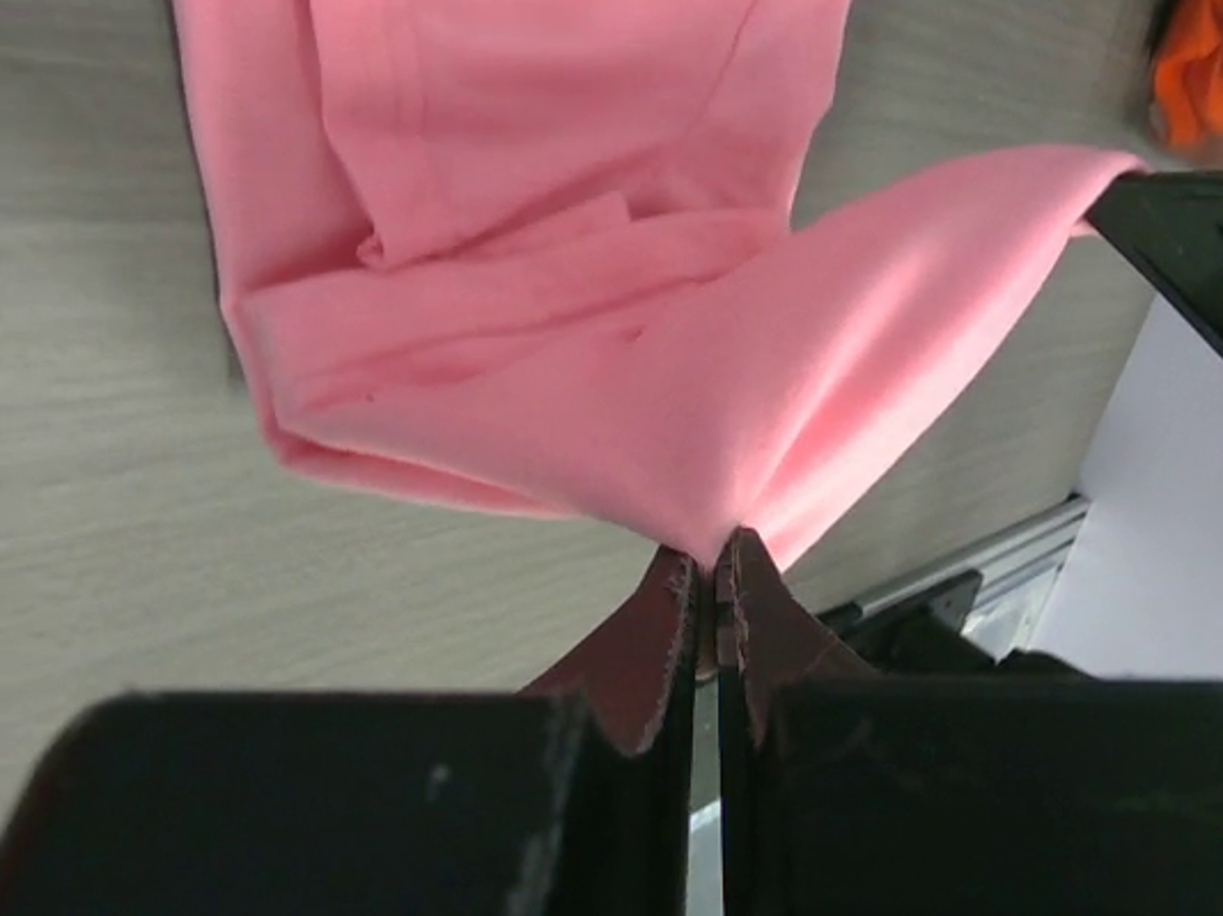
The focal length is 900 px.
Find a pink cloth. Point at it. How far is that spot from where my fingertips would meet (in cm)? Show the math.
Where the fingertips would meet: at (713, 526), depth ≈ 14.9 cm
Pink cloth: at (510, 99), depth ≈ 24.7 cm
Forward = object depth - fingertip depth = 24.7 - 14.9 = 9.8 cm
Right of the fingertips ≈ -5.8 cm
Down from the fingertips ≈ -10.5 cm
Straight-line distance = √(forward² + right² + down²) = √(9.8² + (-5.8)² + (-10.5)²) = 15.5 cm
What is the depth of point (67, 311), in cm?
20.2
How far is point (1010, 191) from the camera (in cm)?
22.4
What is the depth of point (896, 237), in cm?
19.6
